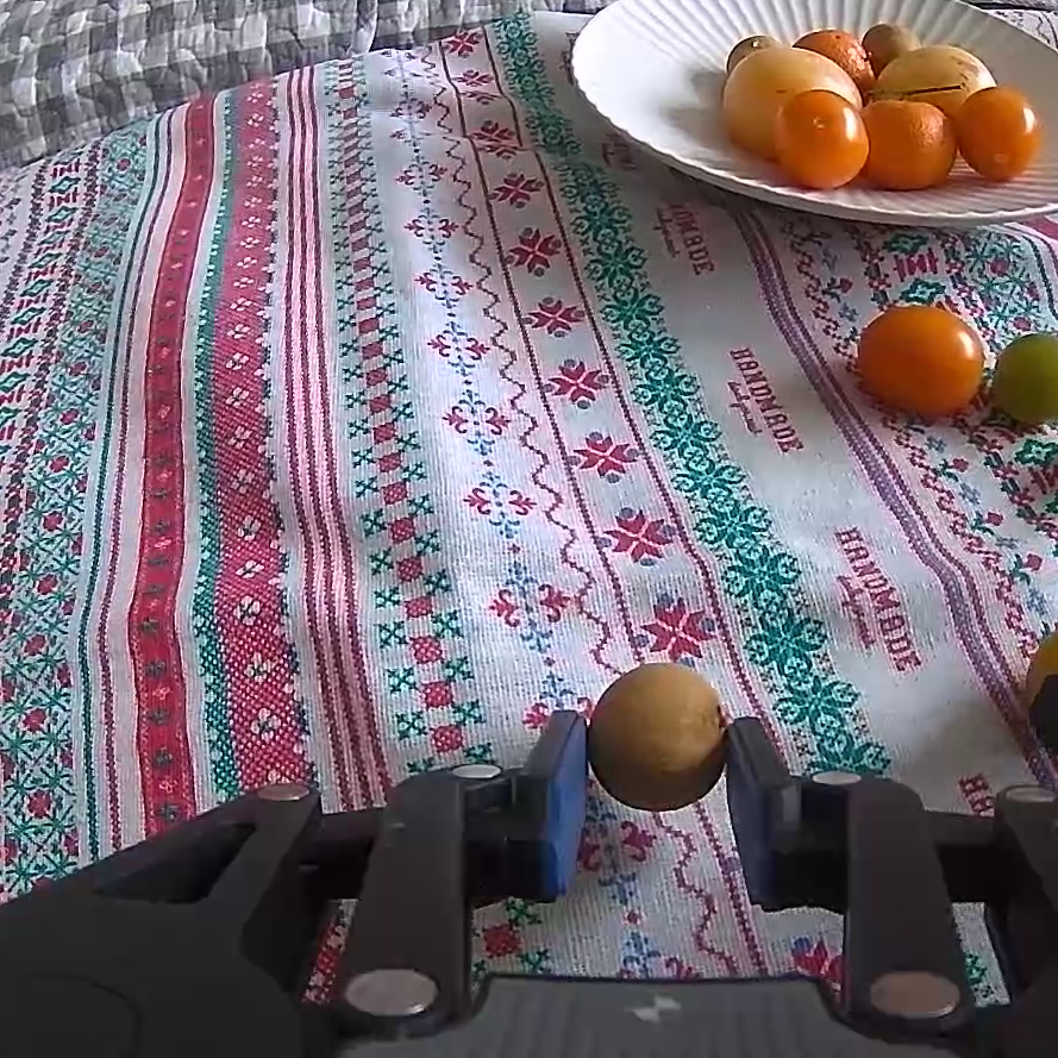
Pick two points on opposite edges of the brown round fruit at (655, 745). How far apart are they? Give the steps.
Real span ≈ 2.6 cm
Edge pixels: (655, 663), (655, 811)
Apparent span = 811 - 663 = 148 px
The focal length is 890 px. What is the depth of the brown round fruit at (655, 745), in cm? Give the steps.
Distance from the camera = focal length · real span / apparent span = 890 · 2.6 / 148 = 15.6 cm
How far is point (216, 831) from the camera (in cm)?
8.6
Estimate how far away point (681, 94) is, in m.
0.310
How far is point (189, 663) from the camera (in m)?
0.188
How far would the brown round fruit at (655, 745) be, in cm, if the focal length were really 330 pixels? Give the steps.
Distance from the camera = focal length · real span / apparent span = 330 · 2.6 / 148 = 5.8 cm
